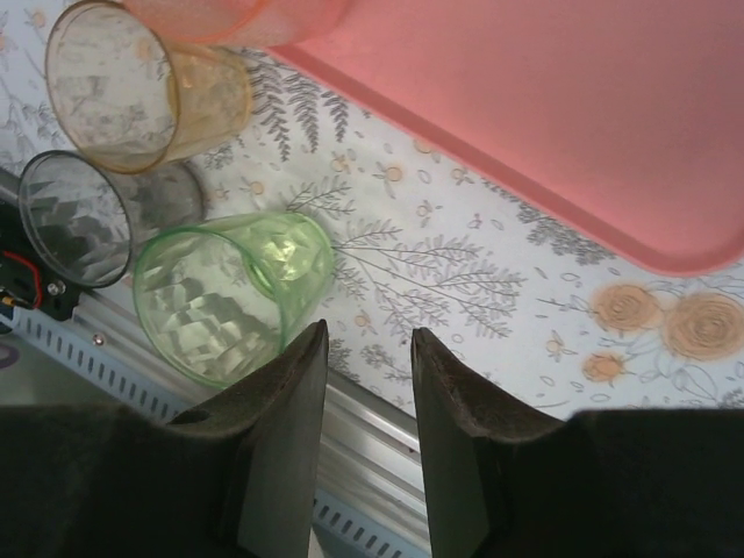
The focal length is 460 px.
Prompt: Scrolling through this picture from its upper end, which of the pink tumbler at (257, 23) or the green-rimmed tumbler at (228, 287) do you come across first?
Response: the pink tumbler

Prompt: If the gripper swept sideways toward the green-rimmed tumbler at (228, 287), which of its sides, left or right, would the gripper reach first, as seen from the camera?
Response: right

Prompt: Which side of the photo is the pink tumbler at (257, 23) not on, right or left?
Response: right

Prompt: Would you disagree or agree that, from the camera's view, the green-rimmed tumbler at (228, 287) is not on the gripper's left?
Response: disagree

